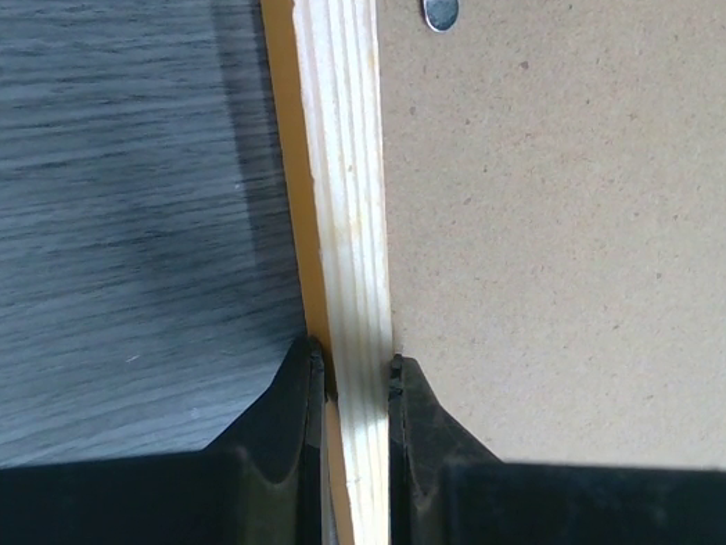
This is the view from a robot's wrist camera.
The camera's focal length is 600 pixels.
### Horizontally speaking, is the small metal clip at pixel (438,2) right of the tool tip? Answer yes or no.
Yes

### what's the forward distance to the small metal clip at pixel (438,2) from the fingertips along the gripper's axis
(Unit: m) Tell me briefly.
The small metal clip at pixel (438,2): 0.038 meters.

